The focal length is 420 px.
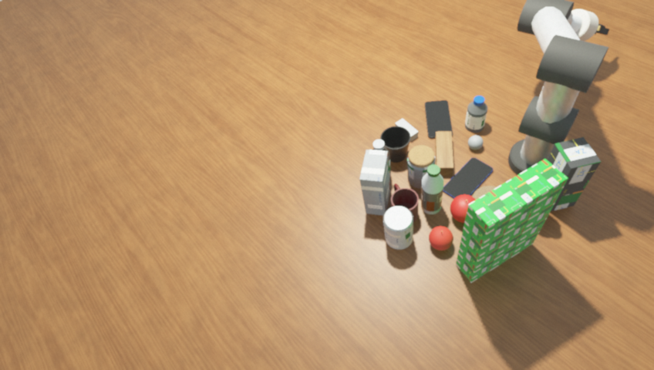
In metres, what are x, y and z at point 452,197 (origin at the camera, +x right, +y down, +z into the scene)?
(0.351, 0.036, 1.166)

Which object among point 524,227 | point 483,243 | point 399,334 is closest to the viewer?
point 483,243

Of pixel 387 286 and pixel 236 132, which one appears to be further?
pixel 236 132

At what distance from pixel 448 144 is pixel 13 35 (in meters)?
2.220

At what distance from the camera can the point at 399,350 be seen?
3.180 ft

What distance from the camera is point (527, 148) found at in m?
1.116

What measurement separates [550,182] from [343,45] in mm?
1038

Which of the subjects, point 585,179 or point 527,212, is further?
point 585,179

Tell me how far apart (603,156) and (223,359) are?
115.4 cm

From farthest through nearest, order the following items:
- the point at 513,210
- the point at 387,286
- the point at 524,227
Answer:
the point at 387,286, the point at 524,227, the point at 513,210

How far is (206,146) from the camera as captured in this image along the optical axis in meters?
1.442

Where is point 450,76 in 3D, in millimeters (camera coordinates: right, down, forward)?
(422, -372, 1431)

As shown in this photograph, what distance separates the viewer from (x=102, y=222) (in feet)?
4.364

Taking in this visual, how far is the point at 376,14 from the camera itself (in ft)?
5.559

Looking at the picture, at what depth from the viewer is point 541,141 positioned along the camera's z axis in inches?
41.73

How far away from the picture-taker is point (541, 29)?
1.024 metres

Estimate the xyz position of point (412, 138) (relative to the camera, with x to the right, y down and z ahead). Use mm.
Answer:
(265, -145, 1294)

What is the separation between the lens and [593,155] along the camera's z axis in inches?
37.29

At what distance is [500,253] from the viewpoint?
3.166 feet

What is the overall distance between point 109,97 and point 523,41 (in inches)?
62.61

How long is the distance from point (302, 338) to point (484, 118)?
0.810 metres

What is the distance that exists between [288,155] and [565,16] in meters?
0.860

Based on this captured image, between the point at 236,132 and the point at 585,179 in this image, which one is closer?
the point at 585,179
